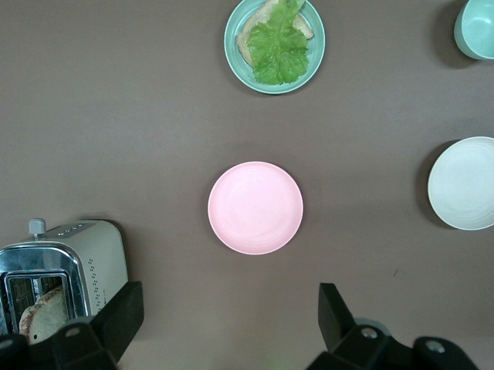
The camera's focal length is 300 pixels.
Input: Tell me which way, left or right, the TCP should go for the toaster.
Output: Left
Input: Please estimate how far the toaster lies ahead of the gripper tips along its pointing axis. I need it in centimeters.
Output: 32.2cm
